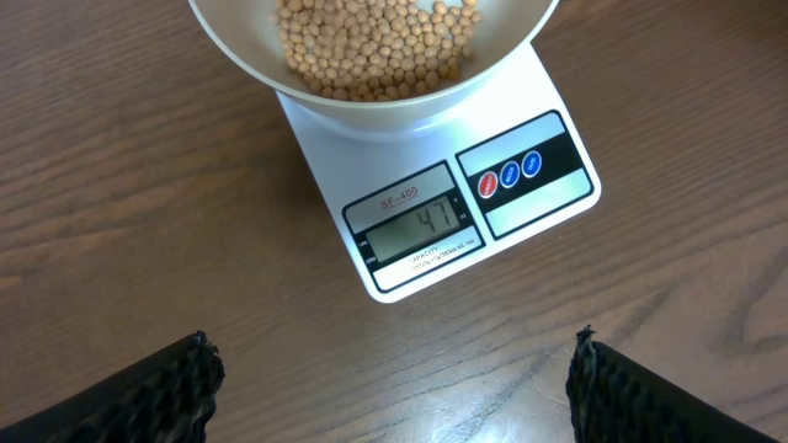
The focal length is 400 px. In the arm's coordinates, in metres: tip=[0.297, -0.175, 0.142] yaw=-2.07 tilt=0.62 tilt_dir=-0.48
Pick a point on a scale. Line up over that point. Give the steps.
Scale: pixel (468, 209)
Spot straight below the gripper: (397, 318)
Offset right in the picture: about 0.041 m
Offset up in the picture: about 0.063 m
Picture right, in the arm's axes = (cos(yaw), sin(yaw)) = (cos(-2.07), sin(-2.07)) = (-0.479, -0.878)
Picture up, in the arm's axes = (-sin(yaw), cos(yaw)) = (0.878, -0.479)
Move = offset right * picture right + offset up * picture up = 0.041 * (-0.479, -0.878) + 0.063 * (0.878, -0.479) = (0.036, -0.066) m
Target = tip + move = (0.297, -0.175) + (0.036, -0.066) = (0.333, -0.241) m
Length of the move = sqrt(0.036^2 + (-0.066)^2) = 0.075 m
Lined up before moving (within 0.02 m)? 0.075 >= 0.02, so no
